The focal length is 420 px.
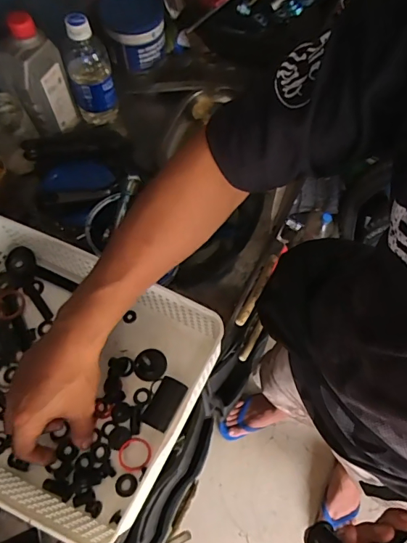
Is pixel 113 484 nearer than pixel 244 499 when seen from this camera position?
Yes

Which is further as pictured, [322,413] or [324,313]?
[322,413]

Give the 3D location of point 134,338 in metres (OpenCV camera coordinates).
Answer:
(-0.080, 0.088, 0.540)

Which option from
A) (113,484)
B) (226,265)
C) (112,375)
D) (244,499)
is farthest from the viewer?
(244,499)

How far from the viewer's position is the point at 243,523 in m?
1.19

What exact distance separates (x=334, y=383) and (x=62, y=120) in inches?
21.62

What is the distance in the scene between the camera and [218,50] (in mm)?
774

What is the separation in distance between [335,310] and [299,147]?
0.21 m

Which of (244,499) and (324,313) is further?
(244,499)

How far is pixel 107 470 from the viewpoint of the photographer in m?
0.46

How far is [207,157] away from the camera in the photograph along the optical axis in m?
0.39

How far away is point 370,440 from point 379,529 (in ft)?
0.54

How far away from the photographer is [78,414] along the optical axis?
0.43 metres

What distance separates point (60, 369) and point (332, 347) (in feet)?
0.93

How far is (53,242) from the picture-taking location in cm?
51.3

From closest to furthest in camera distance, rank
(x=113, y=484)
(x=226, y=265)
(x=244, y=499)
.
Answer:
(x=113, y=484) → (x=226, y=265) → (x=244, y=499)

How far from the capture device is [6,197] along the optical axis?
2.126ft

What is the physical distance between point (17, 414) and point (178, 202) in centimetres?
24.9

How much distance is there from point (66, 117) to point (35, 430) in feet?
1.53

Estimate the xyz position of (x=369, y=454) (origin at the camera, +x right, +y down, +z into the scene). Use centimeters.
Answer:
(19.3, 21.1, 45.5)

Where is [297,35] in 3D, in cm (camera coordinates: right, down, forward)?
(17.9, -42.3, 77.7)

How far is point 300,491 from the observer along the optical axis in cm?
122.4

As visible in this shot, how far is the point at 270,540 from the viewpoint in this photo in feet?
3.83
